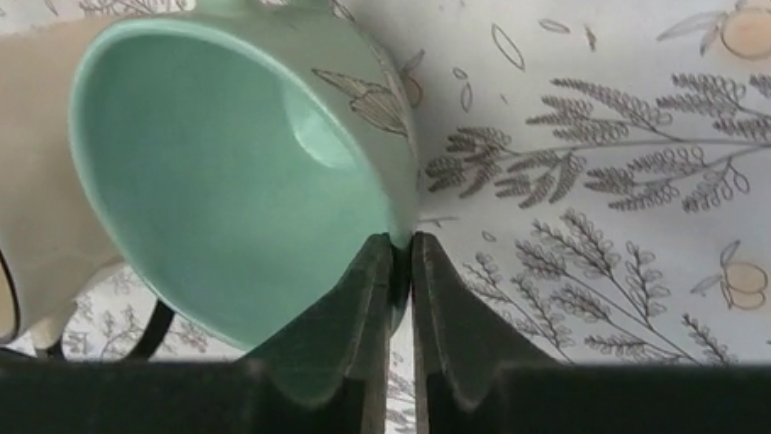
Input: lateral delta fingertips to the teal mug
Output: 0.046 meters to the left.
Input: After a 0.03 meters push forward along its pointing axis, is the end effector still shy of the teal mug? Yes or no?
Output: Yes.
